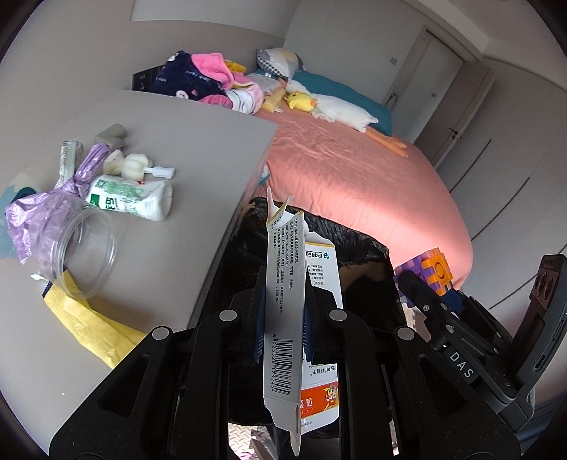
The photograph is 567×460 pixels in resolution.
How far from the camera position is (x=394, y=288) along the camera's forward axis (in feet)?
1.202

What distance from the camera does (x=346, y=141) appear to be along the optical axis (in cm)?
128.5

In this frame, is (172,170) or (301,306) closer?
(301,306)

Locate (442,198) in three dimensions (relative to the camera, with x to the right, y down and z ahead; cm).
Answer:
(117.3, -20.1, 130.8)

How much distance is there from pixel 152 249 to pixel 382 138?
174.3cm

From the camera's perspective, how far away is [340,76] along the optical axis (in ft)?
7.604

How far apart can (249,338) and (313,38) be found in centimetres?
307.1

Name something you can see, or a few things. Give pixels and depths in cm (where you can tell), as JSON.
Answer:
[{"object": "cube", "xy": [438, 271], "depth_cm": 14.5}, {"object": "purple plastic bag", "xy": [35, 219]}, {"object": "black trash bag", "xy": [358, 248], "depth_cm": 44.9}, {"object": "grey table", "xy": [177, 142], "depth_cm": 31.9}, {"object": "pink bed", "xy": [354, 177], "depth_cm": 102.1}, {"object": "clear jar", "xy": [85, 255]}]

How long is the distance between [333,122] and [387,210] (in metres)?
0.851

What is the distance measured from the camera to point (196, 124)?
1.209 feet

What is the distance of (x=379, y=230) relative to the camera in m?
1.000

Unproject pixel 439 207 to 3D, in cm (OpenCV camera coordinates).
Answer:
(103.7, -12.4, 119.4)

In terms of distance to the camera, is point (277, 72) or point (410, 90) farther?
point (410, 90)

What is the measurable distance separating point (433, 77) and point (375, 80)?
183.5 cm

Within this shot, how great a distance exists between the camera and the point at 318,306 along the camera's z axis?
89 mm

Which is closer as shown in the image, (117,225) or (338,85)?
(117,225)

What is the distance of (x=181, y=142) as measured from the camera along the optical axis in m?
0.319

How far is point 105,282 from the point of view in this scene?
15.4 centimetres
